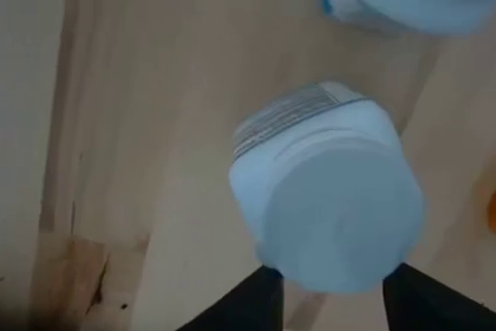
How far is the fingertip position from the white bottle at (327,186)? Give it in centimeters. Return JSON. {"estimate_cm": 3.2}
